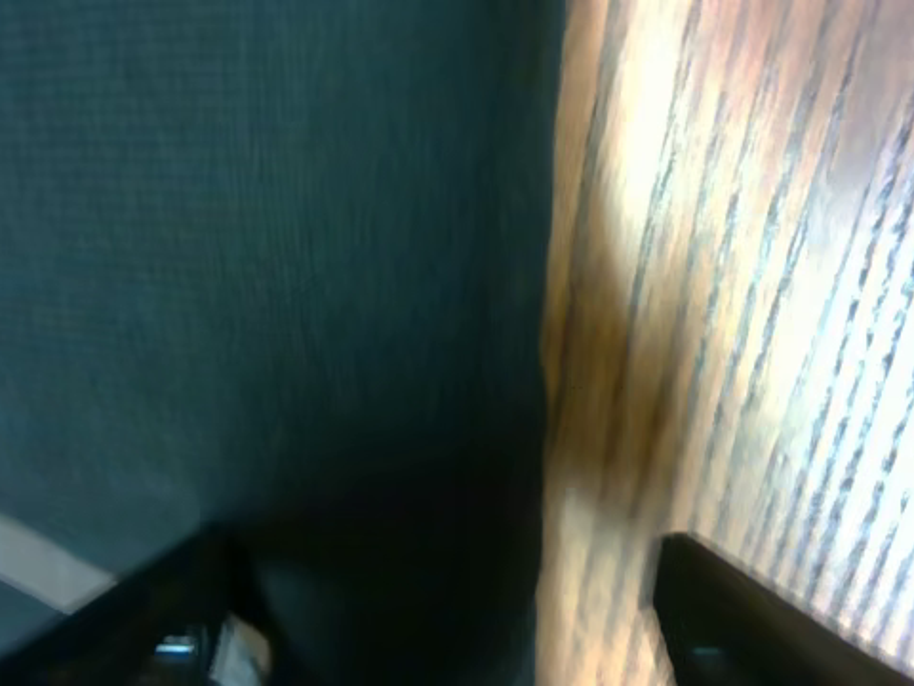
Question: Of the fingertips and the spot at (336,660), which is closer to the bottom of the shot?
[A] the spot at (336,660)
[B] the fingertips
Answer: [A] the spot at (336,660)

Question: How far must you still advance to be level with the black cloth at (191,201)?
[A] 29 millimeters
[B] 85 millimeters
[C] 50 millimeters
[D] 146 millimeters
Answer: [A] 29 millimeters

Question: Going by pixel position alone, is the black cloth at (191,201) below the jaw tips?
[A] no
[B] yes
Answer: [A] no

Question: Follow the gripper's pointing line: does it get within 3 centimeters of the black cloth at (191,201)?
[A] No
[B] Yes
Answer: [A] No

